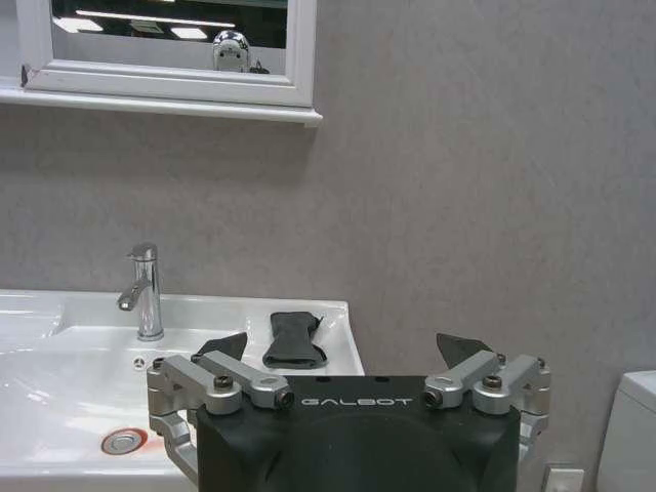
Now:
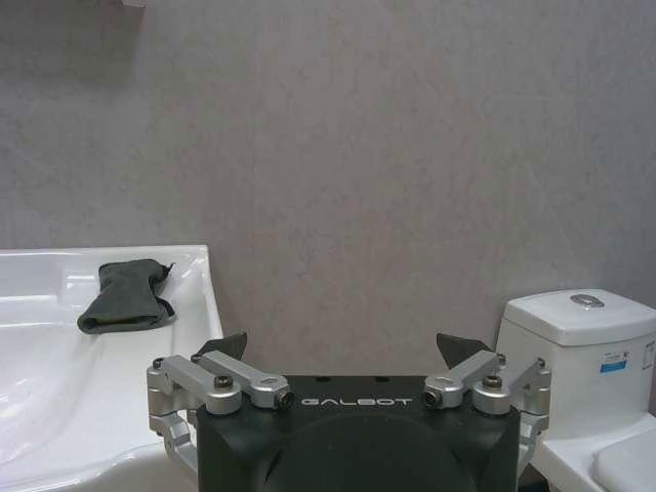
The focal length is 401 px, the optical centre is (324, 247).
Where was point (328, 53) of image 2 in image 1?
[456, 152]
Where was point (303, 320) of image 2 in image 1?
[420, 368]
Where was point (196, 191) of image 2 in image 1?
[342, 259]
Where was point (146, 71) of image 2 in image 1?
[314, 172]
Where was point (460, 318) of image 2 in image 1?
[570, 382]
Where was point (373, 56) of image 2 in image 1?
[495, 152]
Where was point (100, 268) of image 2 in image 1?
[271, 315]
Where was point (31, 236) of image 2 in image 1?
[226, 287]
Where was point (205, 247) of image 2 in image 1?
[346, 303]
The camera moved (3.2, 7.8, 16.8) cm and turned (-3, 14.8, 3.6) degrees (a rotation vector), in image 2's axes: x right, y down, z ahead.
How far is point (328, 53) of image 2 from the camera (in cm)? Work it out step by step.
Match in image 1: (456, 152)
Lens distortion: small
Without the rotation = (456, 152) rotated by (3, -14.8, -3.6) degrees = (342, 130)
Shift in y = 130 - 53 = 77 px
Pixels from centre = 130 - 247 = -117 px
Depth = (focal length * move down - pixels from centre * move ahead) / shift = (401 * 7.8 - (-117) * 16.8) / 77 = (3127.8 - (-1965.6)) / 77 = 5093.4 / 77 = 66.1 cm
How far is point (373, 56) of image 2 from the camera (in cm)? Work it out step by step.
Match in image 1: (495, 152)
Lens distortion: small
Without the rotation = (495, 152) rotated by (3, -14.8, -3.6) degrees = (378, 130)
Shift in y = 130 - 56 = 74 px
Pixels from centre = 130 - 247 = -117 px
Depth = (focal length * move down - pixels from centre * move ahead) / shift = (401 * 7.8 - (-117) * 16.8) / 74 = (3127.8 - (-1965.6)) / 74 = 5093.4 / 74 = 68.8 cm
